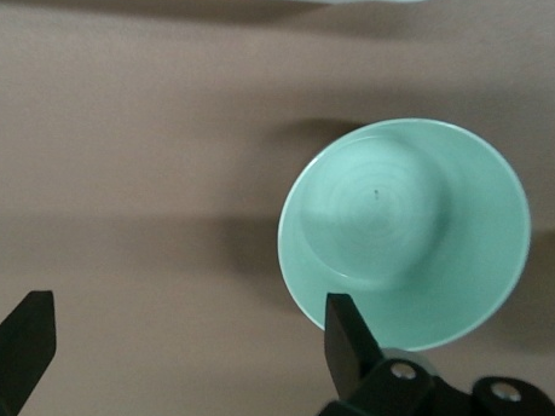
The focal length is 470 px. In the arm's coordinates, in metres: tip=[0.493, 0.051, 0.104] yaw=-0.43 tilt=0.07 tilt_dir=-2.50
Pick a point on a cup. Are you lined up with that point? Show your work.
Cup: at (406, 217)
Spot straight below the gripper: (207, 222)
Error right in the picture ≈ 0.114 m
Error up in the picture ≈ 0.003 m
Picture right, in the arm's axes = (cos(yaw), sin(yaw)) = (cos(-0.43), sin(-0.43)) = (0.909, -0.417)
Picture up, in the arm's axes = (-sin(yaw), cos(yaw)) = (0.417, 0.909)
Move = error right × picture right + error up × picture up = 0.114 × (0.909, -0.417) + 0.003 × (0.417, 0.909) = (0.105, -0.045) m
New position = tip + move = (0.493, 0.051) + (0.105, -0.045) = (0.598, 0.006) m
Distance to move = √(0.105² + (-0.045)²) = 0.114 m
Lined up (within 0.02 m)? 0.114 ≥ 0.02, so no
